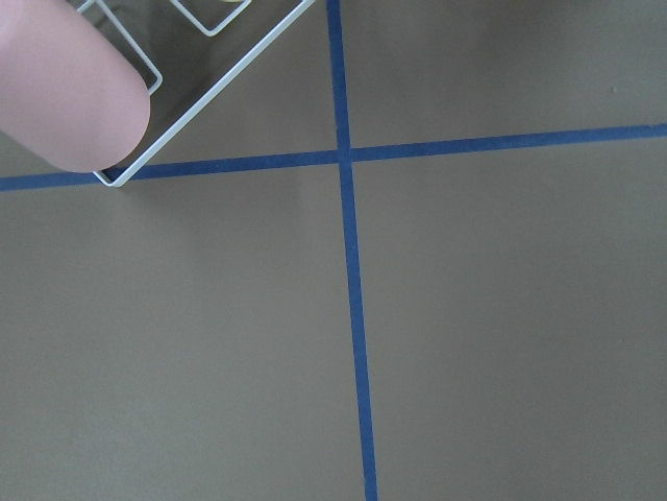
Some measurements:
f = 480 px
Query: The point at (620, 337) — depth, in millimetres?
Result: 388
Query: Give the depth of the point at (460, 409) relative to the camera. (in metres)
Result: 0.389
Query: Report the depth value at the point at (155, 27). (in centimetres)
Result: 36.2
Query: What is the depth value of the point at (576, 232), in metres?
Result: 0.382
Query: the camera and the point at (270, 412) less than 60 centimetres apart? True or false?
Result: True
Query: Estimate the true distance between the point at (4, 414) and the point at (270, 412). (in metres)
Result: 0.210
